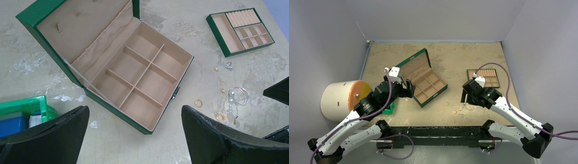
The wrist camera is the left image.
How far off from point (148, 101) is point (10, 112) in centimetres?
28.7

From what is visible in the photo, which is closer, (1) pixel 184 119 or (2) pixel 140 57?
(1) pixel 184 119

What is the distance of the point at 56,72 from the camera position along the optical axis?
37.5 cm

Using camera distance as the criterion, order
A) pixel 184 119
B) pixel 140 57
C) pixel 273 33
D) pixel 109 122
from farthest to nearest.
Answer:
pixel 273 33
pixel 140 57
pixel 109 122
pixel 184 119

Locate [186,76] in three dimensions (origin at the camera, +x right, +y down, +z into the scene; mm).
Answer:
(122, -16, 459)

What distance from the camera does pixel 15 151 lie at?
0.061m

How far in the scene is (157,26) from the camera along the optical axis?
0.491m

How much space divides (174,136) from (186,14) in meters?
0.397

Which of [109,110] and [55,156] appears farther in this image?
[109,110]

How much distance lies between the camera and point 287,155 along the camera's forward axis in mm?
44

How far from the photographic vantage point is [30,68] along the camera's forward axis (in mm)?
365

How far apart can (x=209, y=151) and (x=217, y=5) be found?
25.08 inches

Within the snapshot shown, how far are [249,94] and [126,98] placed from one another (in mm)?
388

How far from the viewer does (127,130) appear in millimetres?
373

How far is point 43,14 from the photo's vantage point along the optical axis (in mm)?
180

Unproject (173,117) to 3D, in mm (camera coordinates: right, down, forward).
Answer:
(76, 92, 410)

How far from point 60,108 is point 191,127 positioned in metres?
0.326

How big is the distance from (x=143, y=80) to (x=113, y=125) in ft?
0.441

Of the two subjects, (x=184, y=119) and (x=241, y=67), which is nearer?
(x=184, y=119)

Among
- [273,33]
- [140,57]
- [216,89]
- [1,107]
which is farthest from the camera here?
[273,33]

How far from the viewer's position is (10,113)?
29.6 cm

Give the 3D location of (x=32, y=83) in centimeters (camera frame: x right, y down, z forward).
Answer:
(-25.6, 0.3, 35.6)

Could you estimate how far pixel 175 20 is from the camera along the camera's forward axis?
516mm
